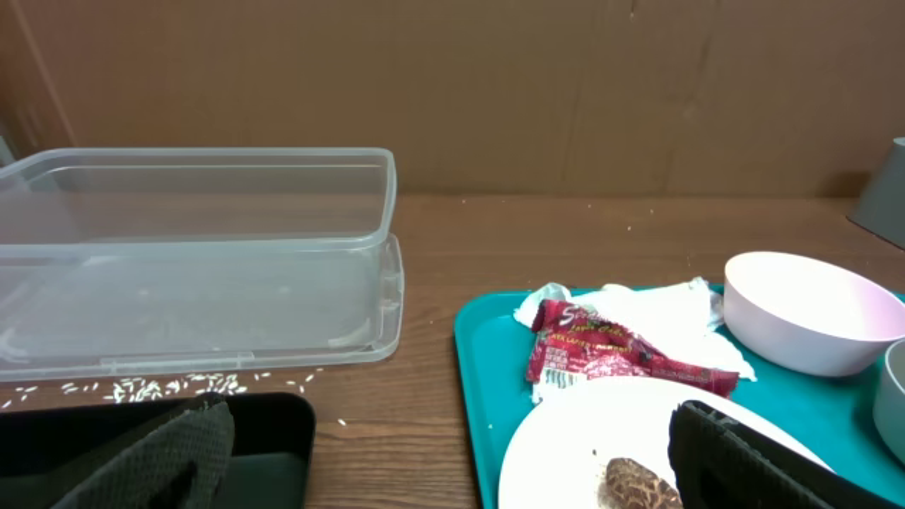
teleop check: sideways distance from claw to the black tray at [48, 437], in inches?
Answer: 8.7 to the left
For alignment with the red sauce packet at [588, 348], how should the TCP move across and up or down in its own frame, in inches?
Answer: 3.7 to the right / 4.9 down
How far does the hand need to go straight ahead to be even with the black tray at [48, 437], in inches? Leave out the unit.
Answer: 4.3
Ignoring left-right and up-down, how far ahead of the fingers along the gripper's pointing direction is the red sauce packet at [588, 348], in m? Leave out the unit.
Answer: 0.186
